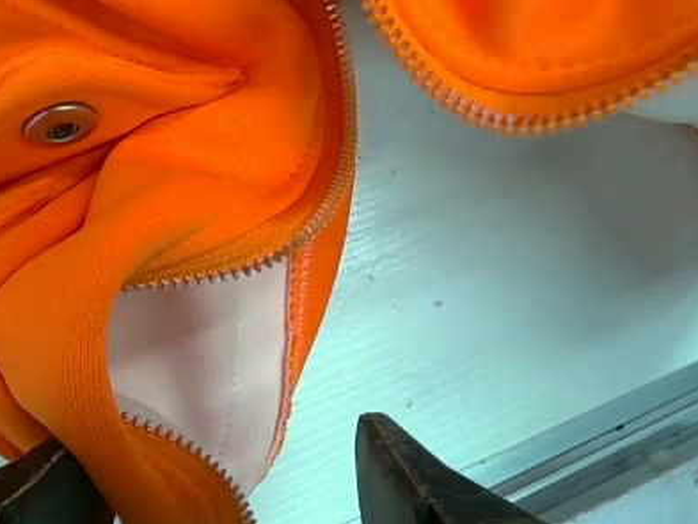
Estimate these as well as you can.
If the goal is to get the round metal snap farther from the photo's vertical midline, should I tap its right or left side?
Right
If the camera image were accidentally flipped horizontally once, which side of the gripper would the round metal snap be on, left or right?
Right
